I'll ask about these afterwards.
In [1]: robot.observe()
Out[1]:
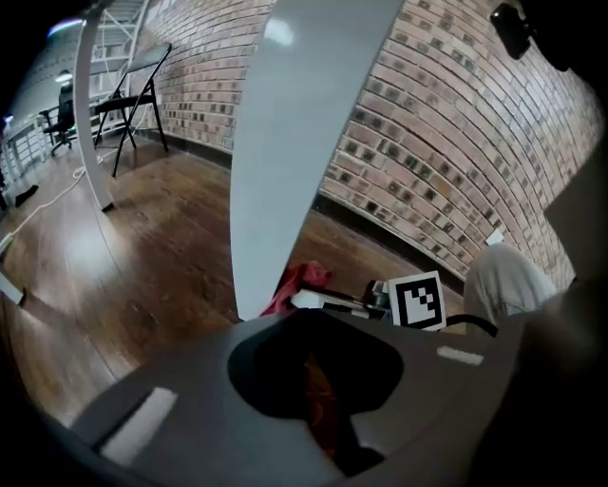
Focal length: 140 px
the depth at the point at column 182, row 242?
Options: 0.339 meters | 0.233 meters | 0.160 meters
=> 0.339 meters
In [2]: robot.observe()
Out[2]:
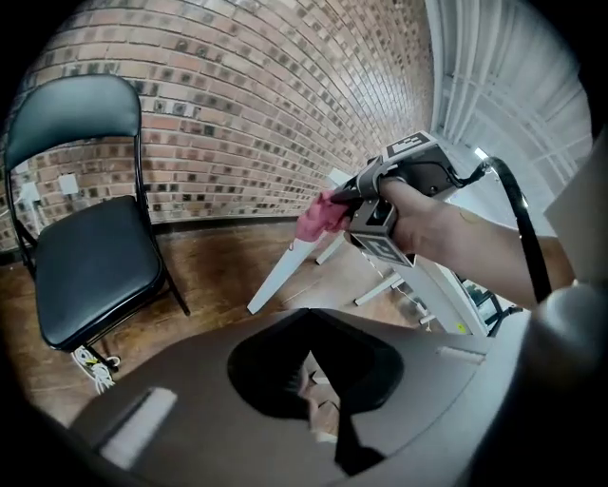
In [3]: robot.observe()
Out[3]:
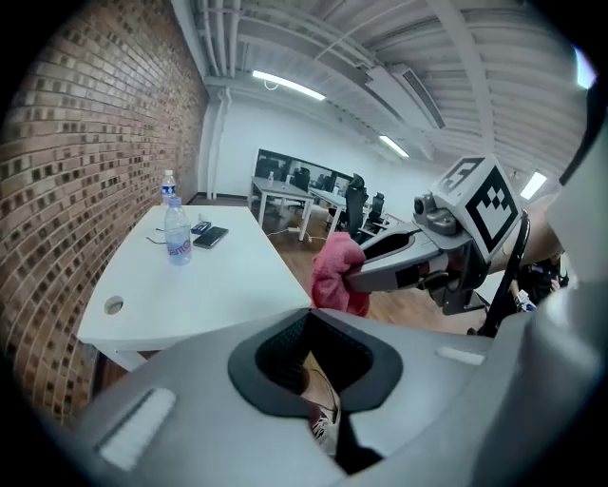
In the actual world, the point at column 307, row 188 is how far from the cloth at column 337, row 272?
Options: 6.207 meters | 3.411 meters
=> 3.411 meters
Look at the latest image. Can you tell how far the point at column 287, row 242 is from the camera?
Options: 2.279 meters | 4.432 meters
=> 2.279 meters
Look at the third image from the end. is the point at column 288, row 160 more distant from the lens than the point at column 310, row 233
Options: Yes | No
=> No
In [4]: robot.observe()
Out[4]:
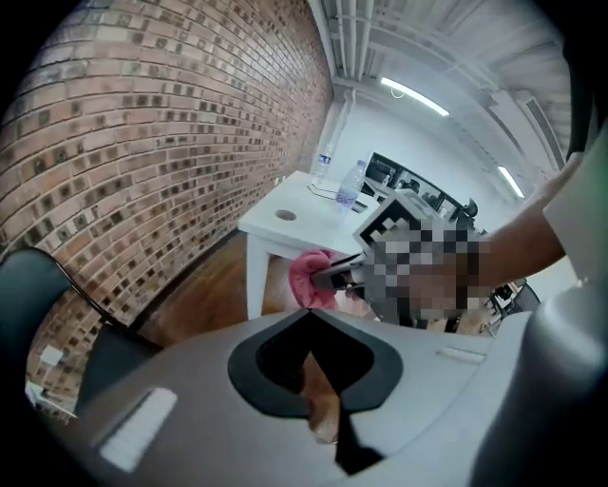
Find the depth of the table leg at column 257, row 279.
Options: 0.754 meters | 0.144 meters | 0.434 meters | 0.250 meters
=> 0.434 meters
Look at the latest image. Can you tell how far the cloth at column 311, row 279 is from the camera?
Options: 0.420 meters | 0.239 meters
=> 0.239 meters
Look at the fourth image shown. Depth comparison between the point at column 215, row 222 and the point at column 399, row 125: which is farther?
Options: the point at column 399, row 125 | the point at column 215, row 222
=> the point at column 399, row 125
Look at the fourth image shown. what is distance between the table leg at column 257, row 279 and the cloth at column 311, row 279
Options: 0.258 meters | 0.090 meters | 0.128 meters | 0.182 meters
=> 0.258 meters
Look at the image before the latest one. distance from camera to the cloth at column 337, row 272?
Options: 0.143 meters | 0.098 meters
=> 0.143 meters
